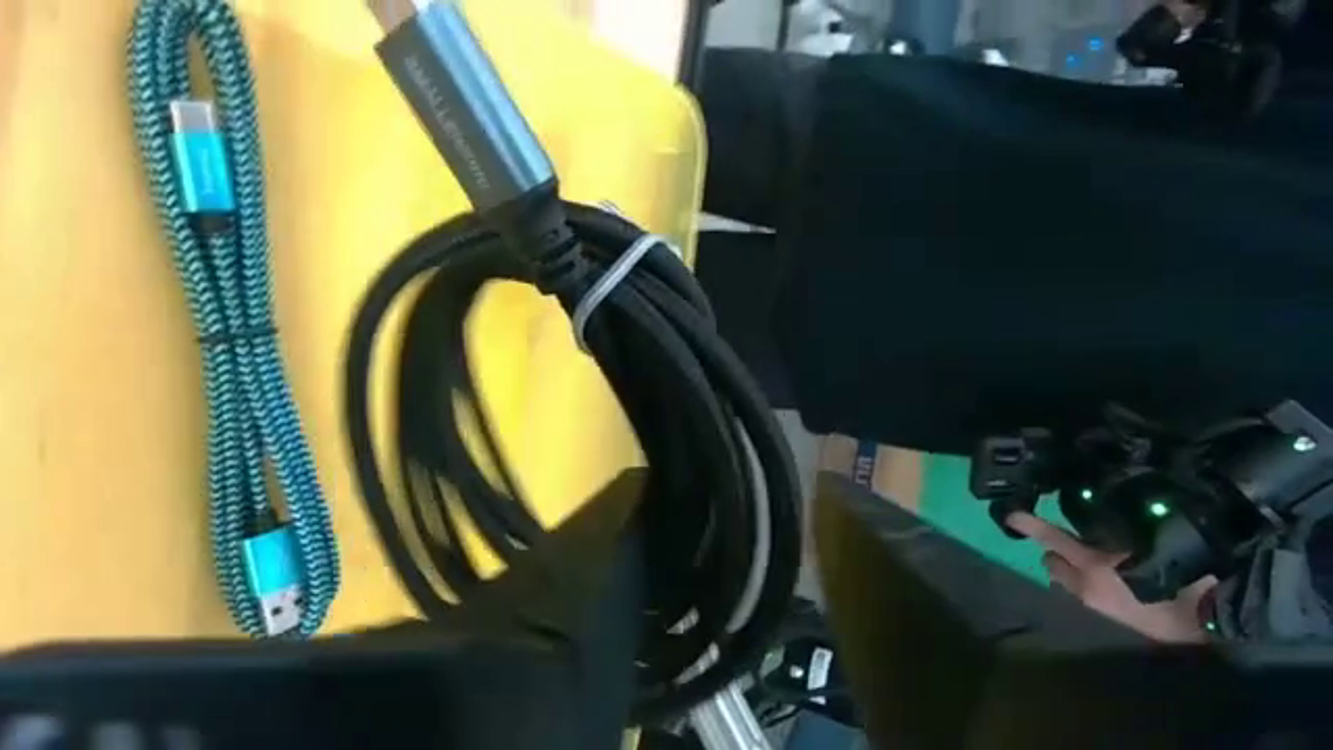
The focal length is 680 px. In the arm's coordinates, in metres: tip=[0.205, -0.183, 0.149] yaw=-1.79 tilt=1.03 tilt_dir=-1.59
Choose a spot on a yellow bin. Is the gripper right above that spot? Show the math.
Yellow bin: at (105, 498)
Going straight down, the gripper lands at: (735, 499)
Gap right in the image: about -0.036 m
Gap up in the image: about -0.017 m
Image right, in the arm's axes = (cos(yaw), sin(yaw)) = (cos(-1.79), sin(-1.79)) = (-0.217, -0.976)
Image up, in the arm's axes = (-sin(yaw), cos(yaw)) = (0.976, -0.217)
Move = gap right * image right + gap up * image up = -0.036 * (-0.217, -0.976) + (-0.017) * (0.976, -0.217) = (-0.009, 0.039) m
New position = tip + move = (0.205, -0.183) + (-0.009, 0.039) = (0.196, -0.144) m
Distance to move = sqrt((-0.009)^2 + 0.039^2) = 0.040 m
Lined up (within 0.02 m)? 0.040 >= 0.02, so no
